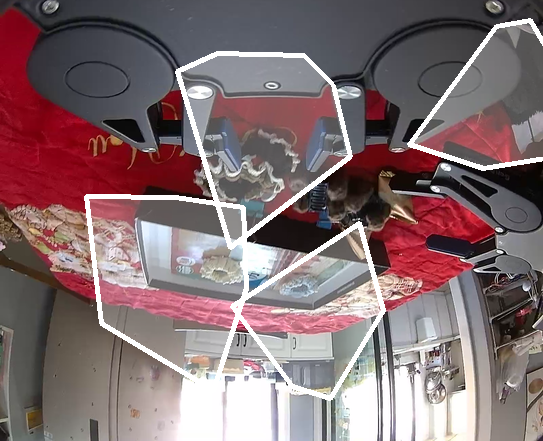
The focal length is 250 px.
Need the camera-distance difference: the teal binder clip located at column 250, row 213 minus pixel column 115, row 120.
19.8 centimeters
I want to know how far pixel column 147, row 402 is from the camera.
107.2 centimeters
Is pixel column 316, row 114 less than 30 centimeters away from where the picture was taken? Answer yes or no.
Yes
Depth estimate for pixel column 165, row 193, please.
24.3 centimeters
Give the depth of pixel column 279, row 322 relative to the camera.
71.8 centimeters
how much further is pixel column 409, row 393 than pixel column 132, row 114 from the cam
269.3 centimeters
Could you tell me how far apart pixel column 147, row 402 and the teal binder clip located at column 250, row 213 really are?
148.6 centimeters
